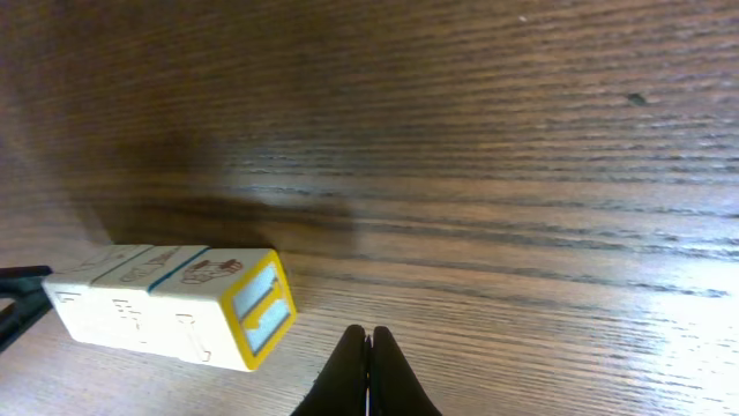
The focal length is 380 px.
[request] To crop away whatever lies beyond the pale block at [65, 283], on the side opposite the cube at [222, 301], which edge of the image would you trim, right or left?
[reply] Left
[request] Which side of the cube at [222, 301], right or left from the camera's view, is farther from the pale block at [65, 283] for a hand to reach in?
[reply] Right
